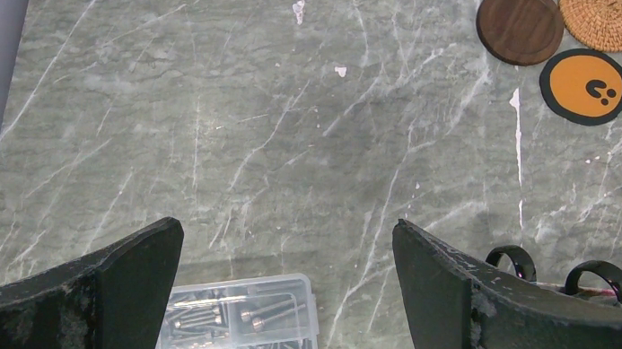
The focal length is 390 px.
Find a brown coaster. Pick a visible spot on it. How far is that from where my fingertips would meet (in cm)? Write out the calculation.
Where the fingertips would meet: at (284, 224), depth: about 14.9 cm
Brown coaster: at (519, 20), depth: about 39.6 cm
Forward = object depth - fingertip depth = 39.6 - 14.9 = 24.7 cm
Right of the fingertips: about 23.2 cm
Down from the fingertips: about -18.2 cm
Total distance = sqrt(forward^2 + right^2 + down^2) = sqrt(24.7^2 + 23.2^2 + (-18.2)^2) = 38.5 cm
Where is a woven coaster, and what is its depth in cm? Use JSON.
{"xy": [607, 4], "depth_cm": 40.3}
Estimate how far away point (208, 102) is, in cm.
37.9
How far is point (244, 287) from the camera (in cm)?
32.5
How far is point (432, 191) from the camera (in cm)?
36.9
